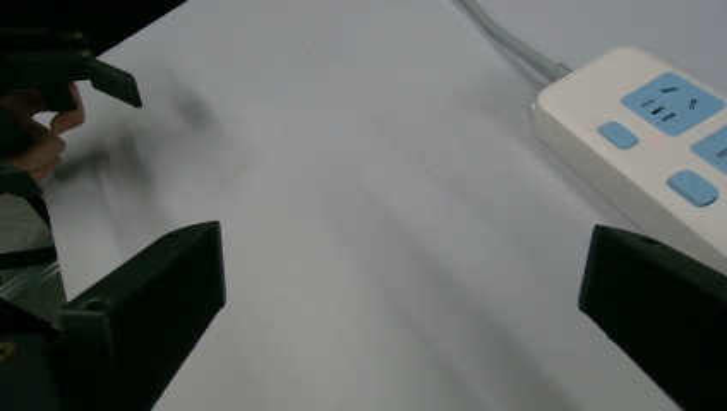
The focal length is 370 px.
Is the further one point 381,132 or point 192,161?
point 192,161

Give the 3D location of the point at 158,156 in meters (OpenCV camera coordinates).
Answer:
(-0.184, -0.044, 0.334)

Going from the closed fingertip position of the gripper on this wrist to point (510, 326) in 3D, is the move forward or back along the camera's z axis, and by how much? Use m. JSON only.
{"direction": "forward", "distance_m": 0.077}

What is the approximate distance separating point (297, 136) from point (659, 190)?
23.4 centimetres

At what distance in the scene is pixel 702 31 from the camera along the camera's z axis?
24.6 cm

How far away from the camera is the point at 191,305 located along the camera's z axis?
0.078 metres

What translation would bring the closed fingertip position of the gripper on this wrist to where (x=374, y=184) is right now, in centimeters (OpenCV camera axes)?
(-0.1, -2.1, 14.3)

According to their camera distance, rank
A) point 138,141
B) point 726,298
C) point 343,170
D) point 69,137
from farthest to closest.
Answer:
point 69,137 > point 138,141 > point 343,170 > point 726,298

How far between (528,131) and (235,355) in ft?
0.761

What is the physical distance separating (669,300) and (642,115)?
17.0 centimetres

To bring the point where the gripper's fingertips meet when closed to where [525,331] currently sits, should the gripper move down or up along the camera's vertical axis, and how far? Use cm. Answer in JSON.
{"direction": "down", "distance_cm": 5.7}

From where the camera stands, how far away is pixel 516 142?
24.0 cm

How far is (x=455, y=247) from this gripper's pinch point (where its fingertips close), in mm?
116

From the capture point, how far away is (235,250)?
260 mm

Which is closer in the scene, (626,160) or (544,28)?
(626,160)

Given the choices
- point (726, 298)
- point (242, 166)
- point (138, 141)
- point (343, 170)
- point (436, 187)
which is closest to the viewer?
point (726, 298)

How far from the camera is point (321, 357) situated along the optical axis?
8.20 inches

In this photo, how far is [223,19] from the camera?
0.419 meters

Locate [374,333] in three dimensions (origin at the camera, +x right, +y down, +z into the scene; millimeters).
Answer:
(7, 71, 206)

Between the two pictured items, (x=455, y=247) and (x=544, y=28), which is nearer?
(x=455, y=247)

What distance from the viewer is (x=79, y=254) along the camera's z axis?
29.9cm

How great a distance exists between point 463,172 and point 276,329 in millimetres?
152

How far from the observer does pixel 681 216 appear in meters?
0.168

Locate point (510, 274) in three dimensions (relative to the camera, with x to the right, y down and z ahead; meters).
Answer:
(0.080, 0.038, 0.202)

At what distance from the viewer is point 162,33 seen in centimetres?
44.0

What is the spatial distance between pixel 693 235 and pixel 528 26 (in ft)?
0.650

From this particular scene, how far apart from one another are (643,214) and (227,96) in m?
0.332
